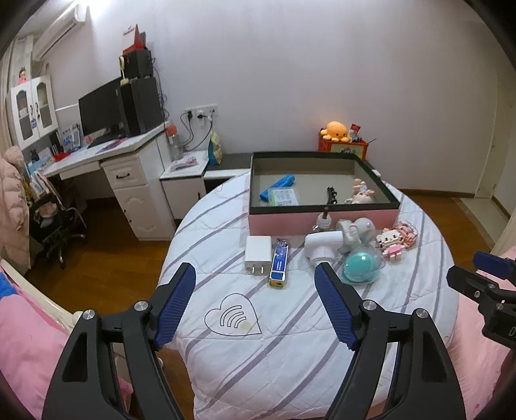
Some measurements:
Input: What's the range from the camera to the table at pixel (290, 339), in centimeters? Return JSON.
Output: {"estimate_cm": 19.2}
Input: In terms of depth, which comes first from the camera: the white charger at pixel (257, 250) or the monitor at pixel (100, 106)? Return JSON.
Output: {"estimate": "white charger"}
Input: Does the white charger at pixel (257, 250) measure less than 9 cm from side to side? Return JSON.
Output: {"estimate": true}
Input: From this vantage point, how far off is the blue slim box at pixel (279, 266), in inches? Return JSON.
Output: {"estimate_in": 10.5}
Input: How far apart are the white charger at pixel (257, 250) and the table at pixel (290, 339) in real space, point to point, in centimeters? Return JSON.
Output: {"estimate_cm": 13.4}
